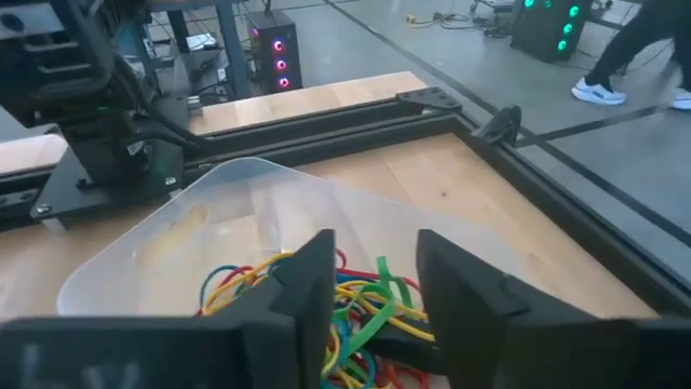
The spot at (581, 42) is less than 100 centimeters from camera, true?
no
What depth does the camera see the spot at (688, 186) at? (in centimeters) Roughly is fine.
I'd say 136 centimeters.
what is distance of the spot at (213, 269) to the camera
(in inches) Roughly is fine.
It's roughly 11 inches from the lens.
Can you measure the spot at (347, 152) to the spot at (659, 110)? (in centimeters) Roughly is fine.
My estimate is 222 centimeters.
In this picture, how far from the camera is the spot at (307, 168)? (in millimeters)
371 millimeters.
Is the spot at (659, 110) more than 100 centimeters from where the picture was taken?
yes
